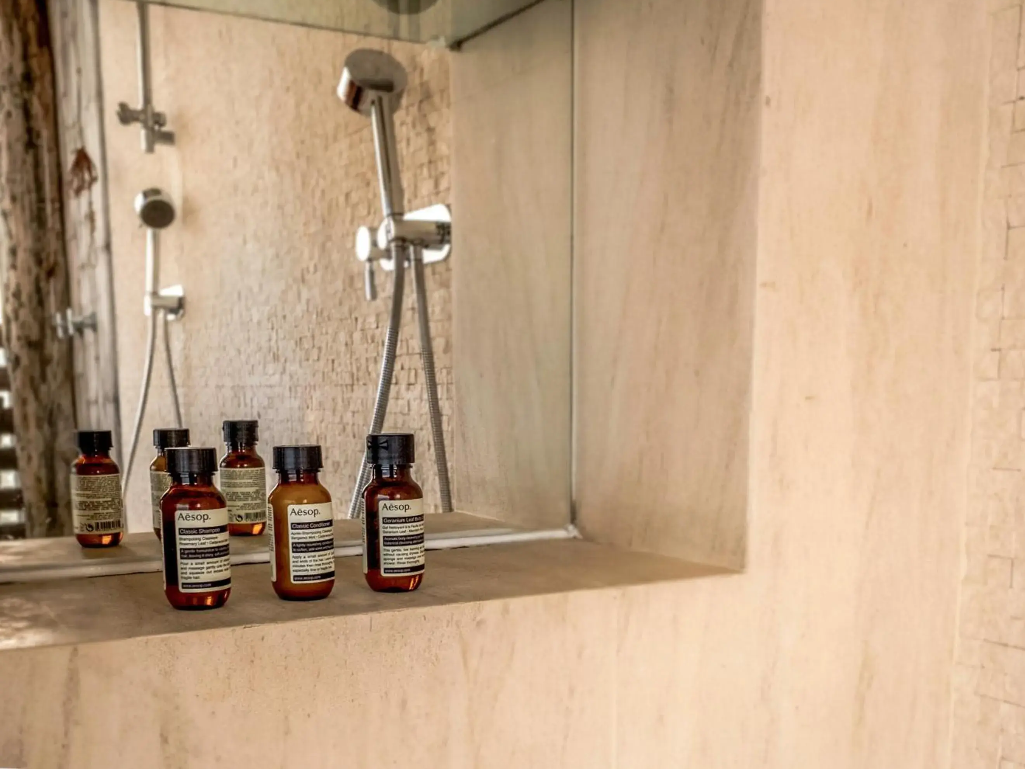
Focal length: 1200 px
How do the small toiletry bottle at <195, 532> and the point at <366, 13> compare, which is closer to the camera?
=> The small toiletry bottle at <195, 532>.
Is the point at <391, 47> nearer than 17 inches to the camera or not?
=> No.
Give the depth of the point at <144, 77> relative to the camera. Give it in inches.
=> 33.6 inches.
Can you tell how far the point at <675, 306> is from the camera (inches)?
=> 31.8 inches.
